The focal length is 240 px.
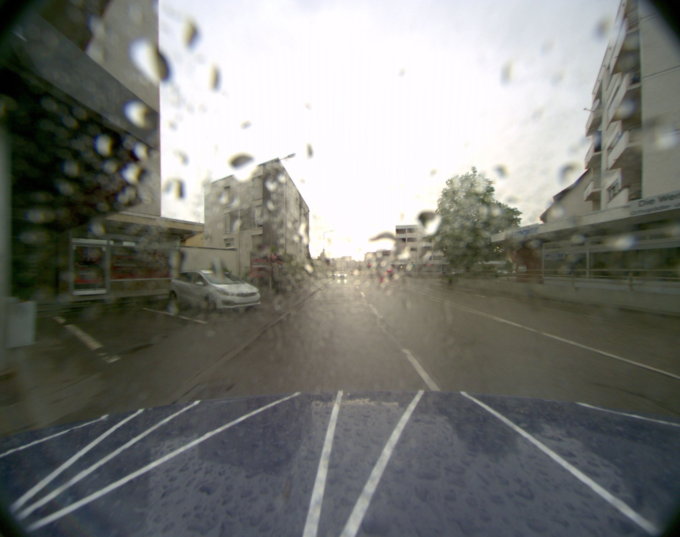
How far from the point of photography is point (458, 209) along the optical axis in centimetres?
2797

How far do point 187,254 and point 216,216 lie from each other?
26.2 ft

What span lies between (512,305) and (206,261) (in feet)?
77.9

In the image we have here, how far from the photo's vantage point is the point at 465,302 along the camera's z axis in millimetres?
11325

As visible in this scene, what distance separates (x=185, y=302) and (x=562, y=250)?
65.2 ft

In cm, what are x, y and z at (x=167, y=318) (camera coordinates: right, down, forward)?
(-564, 155, 774)

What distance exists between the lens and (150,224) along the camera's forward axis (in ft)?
33.0

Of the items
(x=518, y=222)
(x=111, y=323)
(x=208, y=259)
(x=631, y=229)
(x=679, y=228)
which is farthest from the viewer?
(x=518, y=222)

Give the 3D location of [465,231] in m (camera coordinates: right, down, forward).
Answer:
(14.57, -4.65, 28.15)

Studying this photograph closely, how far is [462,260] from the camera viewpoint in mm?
24854

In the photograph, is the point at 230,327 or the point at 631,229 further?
the point at 631,229

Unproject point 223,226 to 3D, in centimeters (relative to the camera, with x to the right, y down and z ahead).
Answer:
(-1324, -494, 2675)

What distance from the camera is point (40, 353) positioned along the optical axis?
4457mm

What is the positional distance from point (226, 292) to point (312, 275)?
70.6ft

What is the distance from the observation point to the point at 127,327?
655cm

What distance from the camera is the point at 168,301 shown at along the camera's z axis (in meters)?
9.67

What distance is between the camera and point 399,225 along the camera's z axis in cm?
7252

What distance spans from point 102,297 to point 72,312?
2.48m

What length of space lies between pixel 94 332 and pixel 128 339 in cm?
139

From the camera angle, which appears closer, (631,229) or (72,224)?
(72,224)

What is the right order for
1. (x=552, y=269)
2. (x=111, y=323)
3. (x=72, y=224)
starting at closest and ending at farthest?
(x=72, y=224)
(x=111, y=323)
(x=552, y=269)

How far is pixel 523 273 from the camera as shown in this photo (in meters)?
17.5
